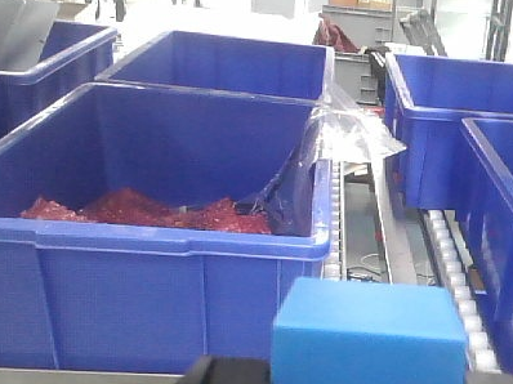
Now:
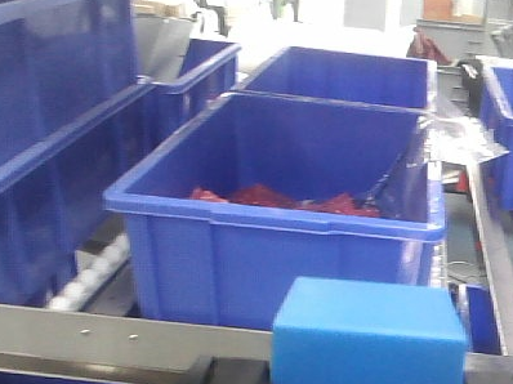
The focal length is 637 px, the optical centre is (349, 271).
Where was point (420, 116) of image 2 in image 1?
[314, 108]
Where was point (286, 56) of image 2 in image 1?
[167, 41]
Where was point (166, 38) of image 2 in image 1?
[23, 20]
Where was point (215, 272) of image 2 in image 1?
[51, 305]
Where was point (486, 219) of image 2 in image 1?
[389, 221]
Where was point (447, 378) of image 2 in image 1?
moved
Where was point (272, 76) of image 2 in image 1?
[149, 64]
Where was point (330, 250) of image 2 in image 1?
[193, 274]
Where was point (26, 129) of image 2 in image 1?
out of view
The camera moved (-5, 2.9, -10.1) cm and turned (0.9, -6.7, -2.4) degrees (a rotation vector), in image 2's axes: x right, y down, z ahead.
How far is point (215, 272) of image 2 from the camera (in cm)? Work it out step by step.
In image 1: (51, 305)
Lens distortion: small
With the camera's turn undone = (51, 305) rotated by (-0.9, 6.7, 2.4) degrees = (136, 303)
Parallax in x = 136 - 215 = -79 px
Pixels from centre = 136 - 349 = -213 px
Depth = (focal length * move right - pixels from centre * move ahead) / parallax = (637 * (-5) - (-213) * (-10.1)) / (-79) = (-3185 - 2151.3) / (-79) = -5336.3 / (-79) = 67.5 cm
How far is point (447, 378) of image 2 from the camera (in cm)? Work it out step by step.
In image 1: it moved, so can't triangulate
Depth ≈ 10.8 cm
